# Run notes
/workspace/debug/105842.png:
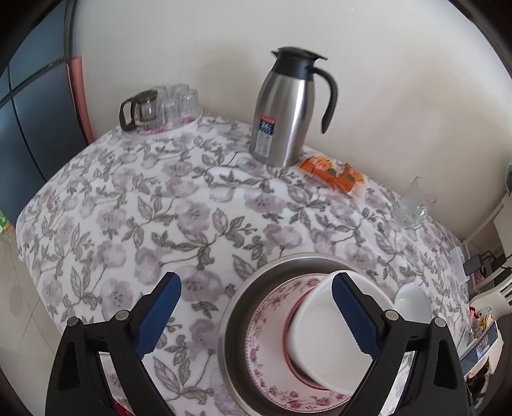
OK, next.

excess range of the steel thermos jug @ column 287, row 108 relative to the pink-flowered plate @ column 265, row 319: 0.132 m
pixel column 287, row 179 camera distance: 0.424 m
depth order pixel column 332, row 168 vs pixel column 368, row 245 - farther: pixel column 332, row 168
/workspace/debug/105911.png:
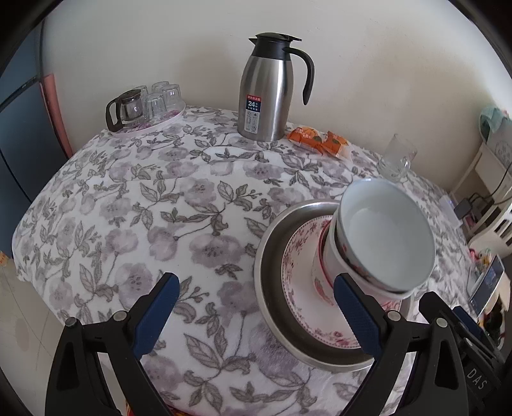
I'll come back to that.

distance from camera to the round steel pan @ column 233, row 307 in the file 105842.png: 0.197 m
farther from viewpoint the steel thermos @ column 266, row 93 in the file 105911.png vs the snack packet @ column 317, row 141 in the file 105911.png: the snack packet
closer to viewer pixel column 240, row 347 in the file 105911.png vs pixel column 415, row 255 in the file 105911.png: pixel column 415, row 255 in the file 105911.png
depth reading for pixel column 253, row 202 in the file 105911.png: 0.340 m
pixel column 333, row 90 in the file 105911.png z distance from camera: 0.451 m
